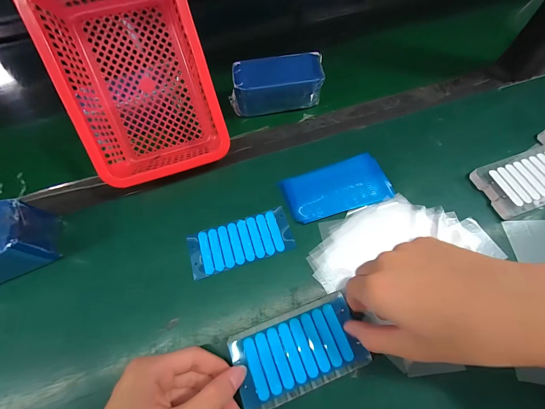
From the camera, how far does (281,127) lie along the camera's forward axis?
14.59 inches

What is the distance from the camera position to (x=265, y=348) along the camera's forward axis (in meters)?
0.241

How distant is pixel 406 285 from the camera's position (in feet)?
0.564

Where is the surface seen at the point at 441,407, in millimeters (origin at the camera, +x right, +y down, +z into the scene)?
(149, 180, 227)

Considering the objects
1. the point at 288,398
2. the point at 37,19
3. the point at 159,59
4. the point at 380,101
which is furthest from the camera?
the point at 380,101

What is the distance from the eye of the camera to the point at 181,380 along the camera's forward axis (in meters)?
0.222

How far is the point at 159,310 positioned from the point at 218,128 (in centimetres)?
21.8

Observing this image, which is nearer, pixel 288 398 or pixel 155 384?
pixel 155 384

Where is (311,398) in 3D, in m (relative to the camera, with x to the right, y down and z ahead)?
(0.038, 0.191, 0.252)

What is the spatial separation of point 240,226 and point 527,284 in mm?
244

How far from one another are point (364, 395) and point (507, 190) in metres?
0.281

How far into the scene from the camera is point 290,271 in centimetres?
28.2

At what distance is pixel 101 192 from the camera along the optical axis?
0.333 m

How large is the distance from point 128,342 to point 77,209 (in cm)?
17.8

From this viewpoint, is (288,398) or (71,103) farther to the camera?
(71,103)

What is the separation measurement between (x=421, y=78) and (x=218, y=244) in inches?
18.46

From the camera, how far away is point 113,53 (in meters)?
0.316

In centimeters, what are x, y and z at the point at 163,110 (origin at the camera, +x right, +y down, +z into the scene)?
(-14.7, -12.6, 34.4)

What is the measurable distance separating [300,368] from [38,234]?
0.301 metres

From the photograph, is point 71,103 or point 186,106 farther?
point 186,106

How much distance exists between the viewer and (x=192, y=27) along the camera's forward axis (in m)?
0.278

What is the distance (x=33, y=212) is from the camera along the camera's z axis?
0.277 m

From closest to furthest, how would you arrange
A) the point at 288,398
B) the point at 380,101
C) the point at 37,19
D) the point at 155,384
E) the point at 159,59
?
the point at 155,384
the point at 288,398
the point at 37,19
the point at 159,59
the point at 380,101
